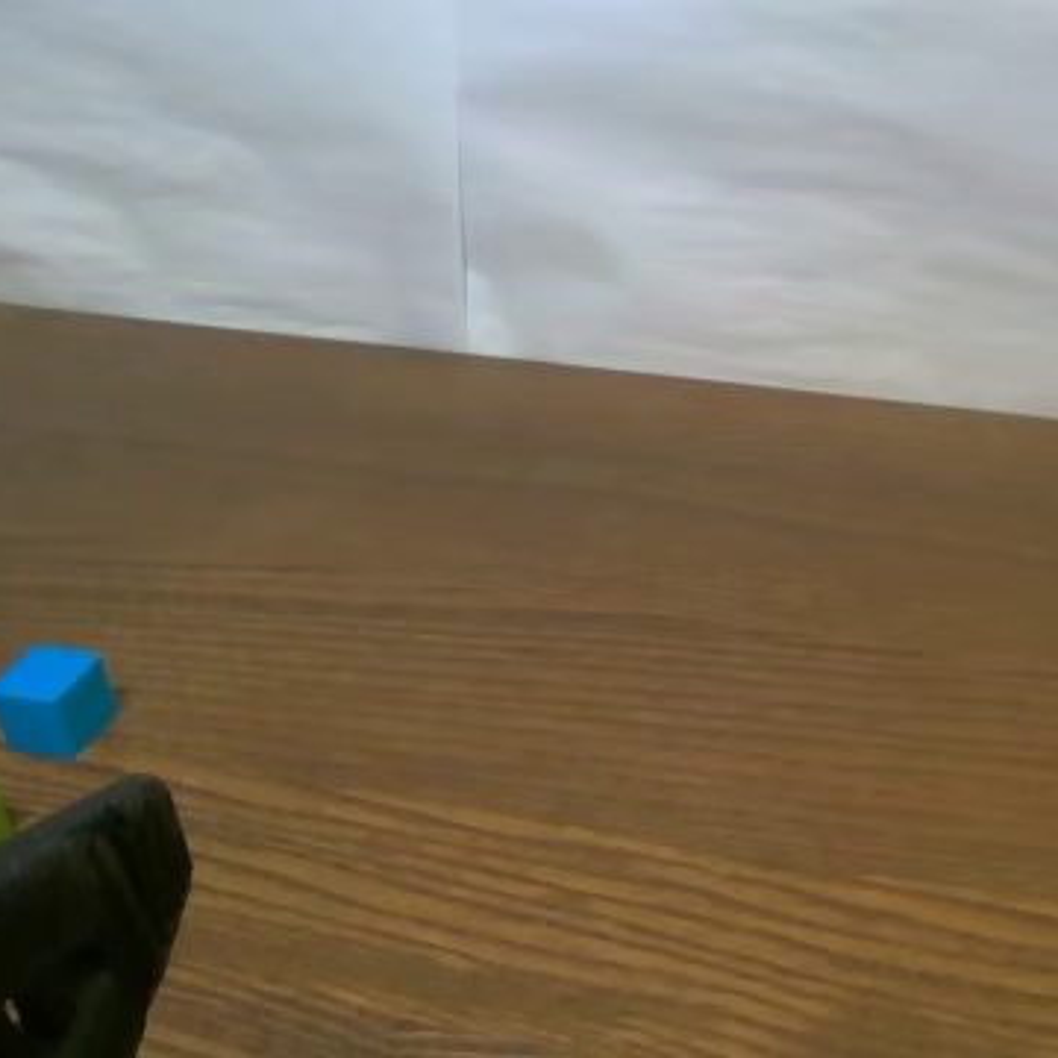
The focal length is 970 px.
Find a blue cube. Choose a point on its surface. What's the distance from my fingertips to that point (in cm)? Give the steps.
Where the fingertips would meet: at (639, 834), depth ≈ 9.9 cm
Blue cube: at (48, 695), depth ≈ 32.2 cm
Ahead = object depth − fingertip depth = 32.2 − 9.9 = 22.3 cm
Right of the fingertips ≈ -19.8 cm
Down from the fingertips ≈ 2.2 cm
Total distance = √(ahead² + right² + down²) = √(22.3² + (-19.8)² + 2.2²) = 29.9 cm
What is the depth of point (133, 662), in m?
0.38
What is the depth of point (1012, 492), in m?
0.53
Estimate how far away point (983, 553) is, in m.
0.48
